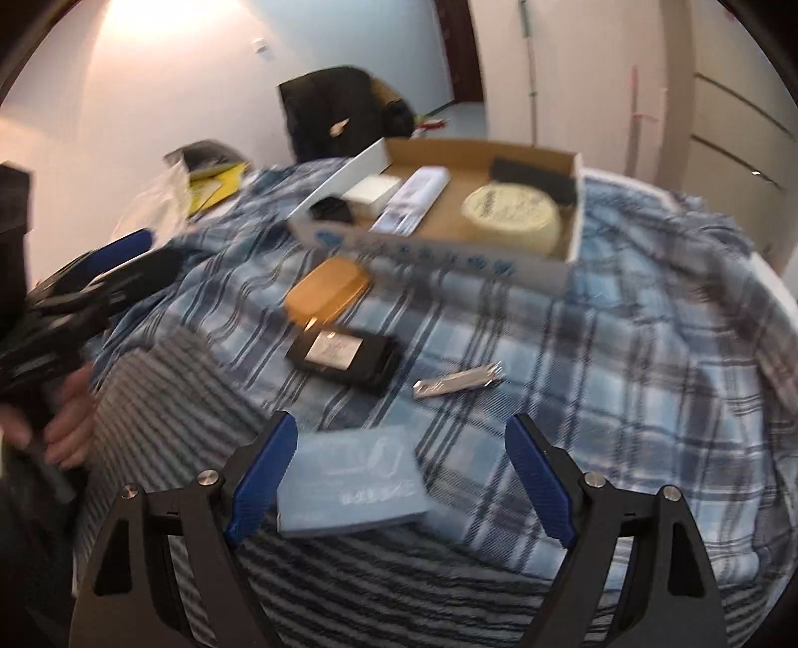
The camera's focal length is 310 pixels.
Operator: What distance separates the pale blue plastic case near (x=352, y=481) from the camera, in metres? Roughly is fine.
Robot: 0.12m
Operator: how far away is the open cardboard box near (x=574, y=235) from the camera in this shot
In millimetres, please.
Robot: 170mm
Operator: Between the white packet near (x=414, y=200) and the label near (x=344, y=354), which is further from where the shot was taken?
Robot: the white packet
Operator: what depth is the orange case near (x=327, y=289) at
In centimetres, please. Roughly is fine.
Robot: 21cm
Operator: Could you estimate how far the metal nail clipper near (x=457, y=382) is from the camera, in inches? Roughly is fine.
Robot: 7in
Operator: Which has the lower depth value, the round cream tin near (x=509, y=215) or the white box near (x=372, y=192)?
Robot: the round cream tin
